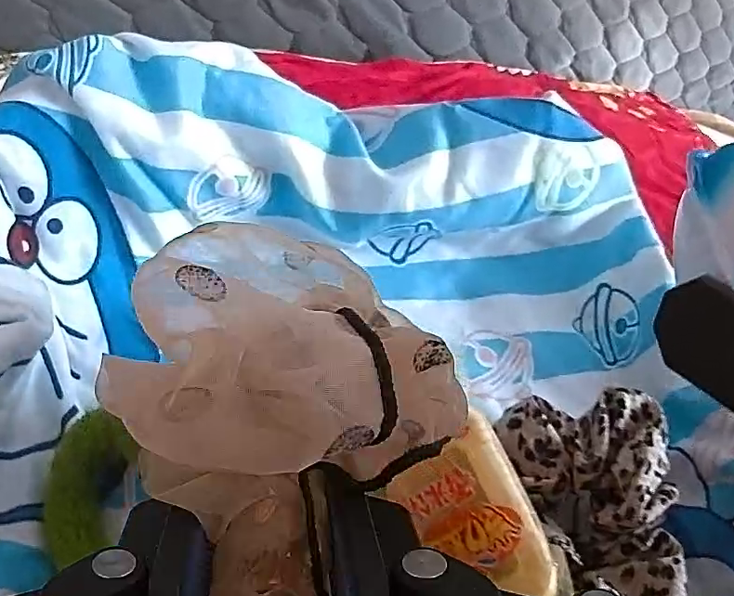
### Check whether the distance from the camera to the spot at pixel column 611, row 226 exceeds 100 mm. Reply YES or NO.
YES

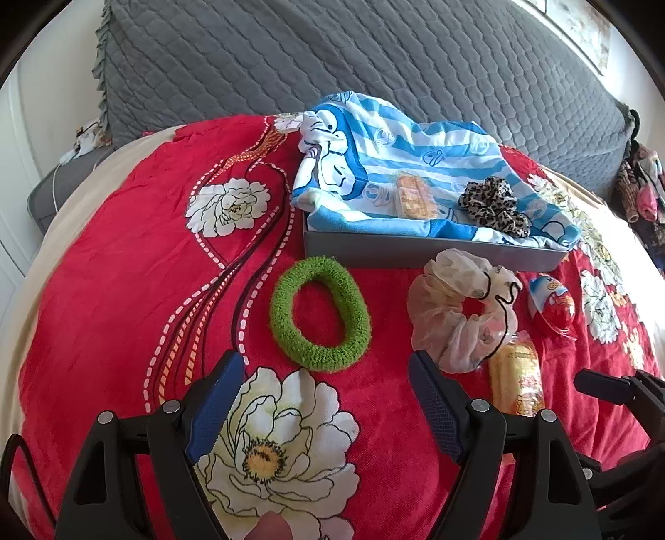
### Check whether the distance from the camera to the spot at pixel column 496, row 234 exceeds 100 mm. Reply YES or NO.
YES

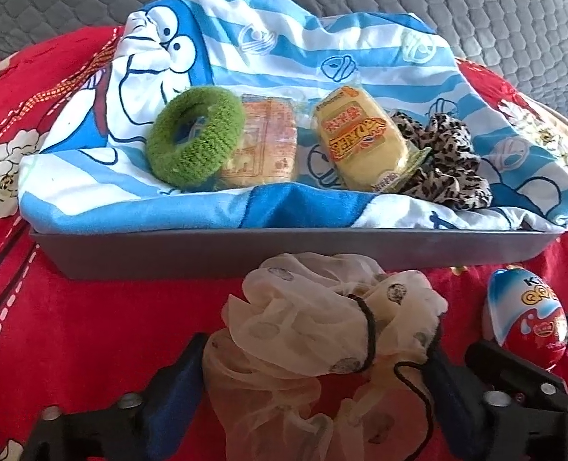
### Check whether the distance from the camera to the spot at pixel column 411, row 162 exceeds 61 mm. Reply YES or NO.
YES

